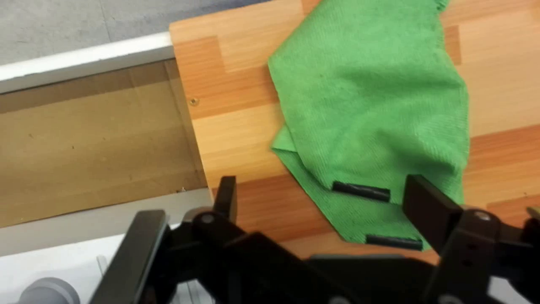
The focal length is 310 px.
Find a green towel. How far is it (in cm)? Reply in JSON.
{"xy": [376, 118], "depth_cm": 24.5}
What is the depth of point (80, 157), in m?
0.353
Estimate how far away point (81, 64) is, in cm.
26.7
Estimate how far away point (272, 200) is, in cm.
27.0
